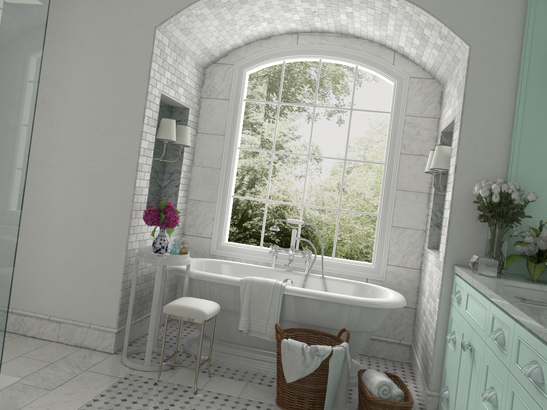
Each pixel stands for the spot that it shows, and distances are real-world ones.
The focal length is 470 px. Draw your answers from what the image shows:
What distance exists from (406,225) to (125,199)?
8.75ft

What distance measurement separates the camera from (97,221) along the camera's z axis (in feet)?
13.1

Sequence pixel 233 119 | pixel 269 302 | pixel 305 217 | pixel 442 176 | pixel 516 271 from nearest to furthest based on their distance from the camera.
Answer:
pixel 516 271 < pixel 269 302 < pixel 442 176 < pixel 233 119 < pixel 305 217

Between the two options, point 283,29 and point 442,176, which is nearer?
point 442,176

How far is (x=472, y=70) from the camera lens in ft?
11.4

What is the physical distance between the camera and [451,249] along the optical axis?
136 inches

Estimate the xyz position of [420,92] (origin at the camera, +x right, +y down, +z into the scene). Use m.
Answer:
(1.46, -0.92, 4.71)

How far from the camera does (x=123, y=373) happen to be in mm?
3575

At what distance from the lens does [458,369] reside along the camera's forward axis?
2934 mm

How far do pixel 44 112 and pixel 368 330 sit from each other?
3.33 m

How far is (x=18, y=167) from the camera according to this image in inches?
107

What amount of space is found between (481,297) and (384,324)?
2.22m

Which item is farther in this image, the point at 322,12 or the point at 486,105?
the point at 322,12

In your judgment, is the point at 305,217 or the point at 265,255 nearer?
the point at 265,255

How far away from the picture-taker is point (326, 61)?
4.98 metres

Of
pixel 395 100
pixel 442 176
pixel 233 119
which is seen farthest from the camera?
pixel 233 119

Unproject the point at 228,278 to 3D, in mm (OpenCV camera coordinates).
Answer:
(-370, 770, 3882)

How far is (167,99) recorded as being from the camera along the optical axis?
4.46 m

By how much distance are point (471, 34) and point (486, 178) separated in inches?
42.0

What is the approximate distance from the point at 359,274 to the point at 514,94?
2227mm

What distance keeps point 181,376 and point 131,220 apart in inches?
51.4

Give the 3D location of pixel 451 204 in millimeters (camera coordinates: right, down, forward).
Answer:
(1299, 140, 3463)

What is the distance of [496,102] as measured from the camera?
11.3 feet
